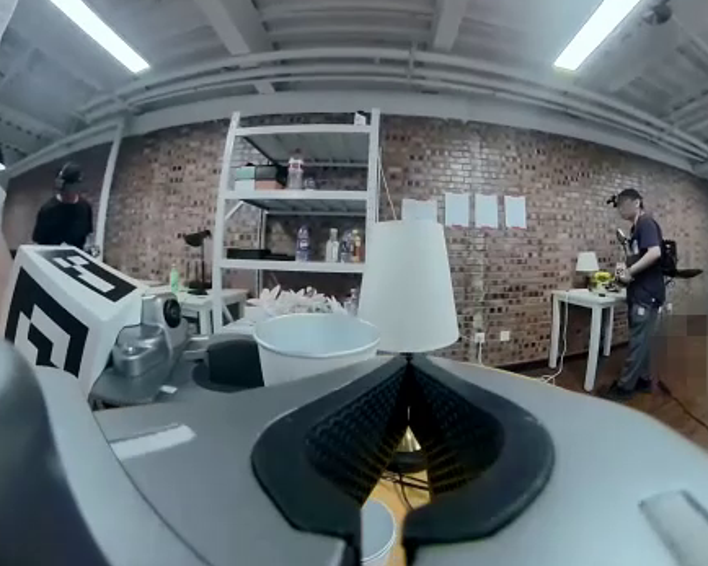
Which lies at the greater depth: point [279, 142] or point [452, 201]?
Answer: Looks like point [452, 201].
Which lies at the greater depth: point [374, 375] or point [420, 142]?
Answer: Looks like point [420, 142].
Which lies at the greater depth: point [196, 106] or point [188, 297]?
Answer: Looks like point [196, 106].
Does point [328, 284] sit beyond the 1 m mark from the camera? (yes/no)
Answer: yes
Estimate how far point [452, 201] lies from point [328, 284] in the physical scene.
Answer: My estimate is 1.22 m.
